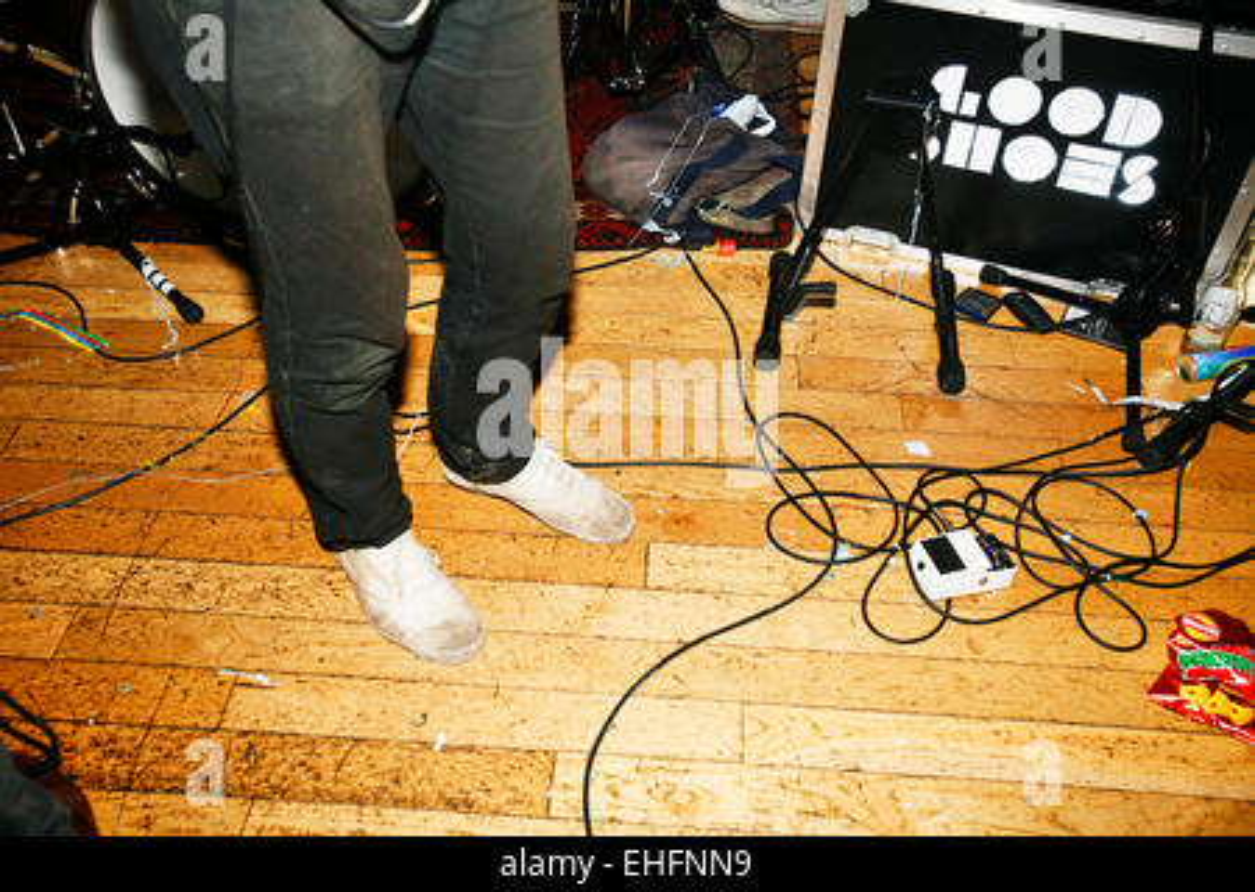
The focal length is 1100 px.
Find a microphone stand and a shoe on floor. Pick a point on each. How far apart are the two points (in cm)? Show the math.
Microphone stand: at (826, 216), depth ≈ 161.9 cm
Shoe on floor: at (561, 497), depth ≈ 143.3 cm
Gap across the image ≈ 55.8 cm
Depth gap = 161.9 − 143.3 = 18.6 cm
Total distance = √(gap across the image² + depth gap²) = √(55.8² + 18.6²) = 58.8 cm
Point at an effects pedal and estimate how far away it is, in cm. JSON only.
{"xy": [960, 564], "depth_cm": 140.7}
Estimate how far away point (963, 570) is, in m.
1.401
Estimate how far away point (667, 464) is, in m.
1.583
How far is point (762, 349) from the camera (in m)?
1.712
